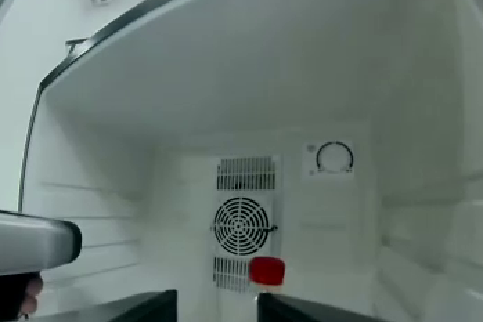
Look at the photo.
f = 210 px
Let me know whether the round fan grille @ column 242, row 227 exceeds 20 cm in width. No.
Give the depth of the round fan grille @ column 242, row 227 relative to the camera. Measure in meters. Looks like 0.280 m.
